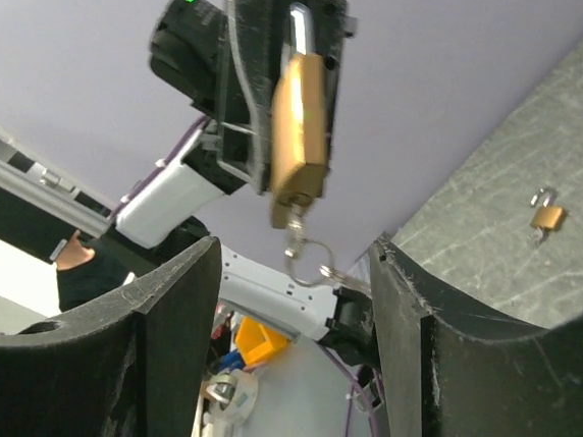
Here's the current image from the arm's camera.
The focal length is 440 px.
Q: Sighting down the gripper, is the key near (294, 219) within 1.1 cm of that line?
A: no
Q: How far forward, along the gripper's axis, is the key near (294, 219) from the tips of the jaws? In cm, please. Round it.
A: 3 cm
